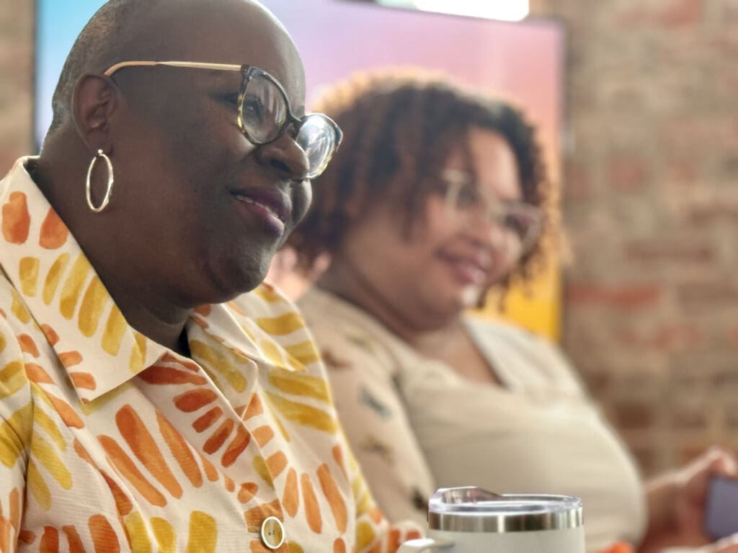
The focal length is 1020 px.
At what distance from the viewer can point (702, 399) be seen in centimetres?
265

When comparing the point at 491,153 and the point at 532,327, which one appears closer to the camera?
the point at 491,153

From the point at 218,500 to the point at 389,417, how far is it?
0.81m

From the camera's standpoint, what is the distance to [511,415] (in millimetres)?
1768

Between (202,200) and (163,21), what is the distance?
0.14 meters

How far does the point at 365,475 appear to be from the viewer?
147cm

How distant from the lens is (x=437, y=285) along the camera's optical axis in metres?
1.93

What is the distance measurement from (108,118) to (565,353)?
202cm

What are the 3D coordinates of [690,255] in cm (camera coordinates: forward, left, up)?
(268, -84, 6)

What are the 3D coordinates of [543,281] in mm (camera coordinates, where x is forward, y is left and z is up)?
(2490, -425, -13)

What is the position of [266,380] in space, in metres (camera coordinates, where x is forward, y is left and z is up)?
(0.93, 0.09, -0.09)

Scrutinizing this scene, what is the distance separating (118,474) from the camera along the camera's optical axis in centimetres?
71

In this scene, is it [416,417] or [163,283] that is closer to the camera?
[163,283]

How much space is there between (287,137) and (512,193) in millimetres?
1393

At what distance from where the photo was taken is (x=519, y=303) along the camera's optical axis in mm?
2438

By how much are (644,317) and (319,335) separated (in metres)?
1.33

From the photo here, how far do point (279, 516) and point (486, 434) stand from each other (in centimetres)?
97

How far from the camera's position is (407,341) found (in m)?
1.92

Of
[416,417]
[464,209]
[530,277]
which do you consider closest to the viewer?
[416,417]

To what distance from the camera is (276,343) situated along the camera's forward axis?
0.96 metres

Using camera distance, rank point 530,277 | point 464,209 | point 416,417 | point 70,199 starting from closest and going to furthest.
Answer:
1. point 70,199
2. point 416,417
3. point 464,209
4. point 530,277

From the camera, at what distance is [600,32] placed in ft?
8.83
